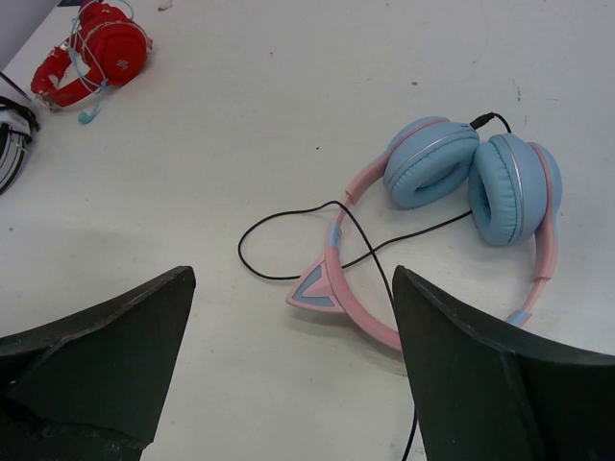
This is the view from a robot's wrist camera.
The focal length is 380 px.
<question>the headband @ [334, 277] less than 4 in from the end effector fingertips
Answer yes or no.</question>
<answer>no</answer>
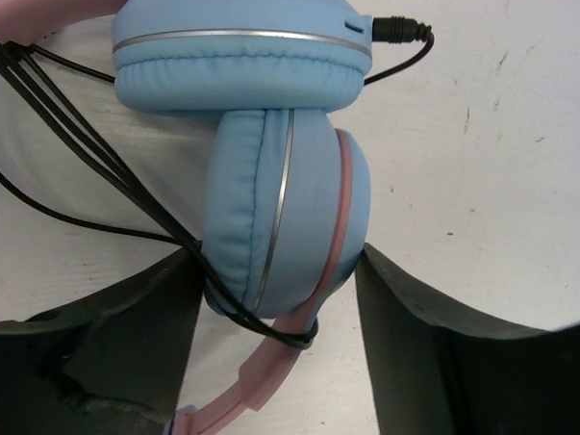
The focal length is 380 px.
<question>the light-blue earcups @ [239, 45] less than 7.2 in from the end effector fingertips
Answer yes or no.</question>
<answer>yes</answer>
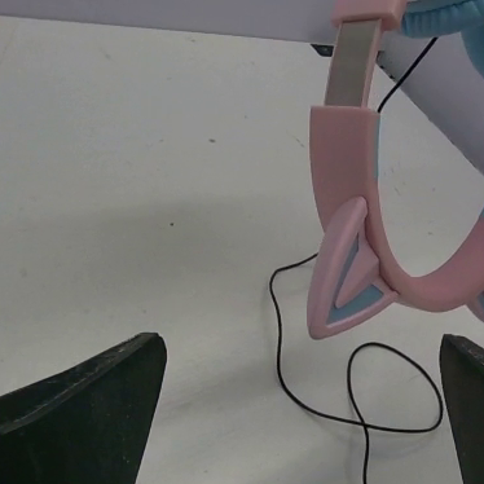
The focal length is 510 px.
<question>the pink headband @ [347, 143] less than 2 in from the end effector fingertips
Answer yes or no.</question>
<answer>no</answer>
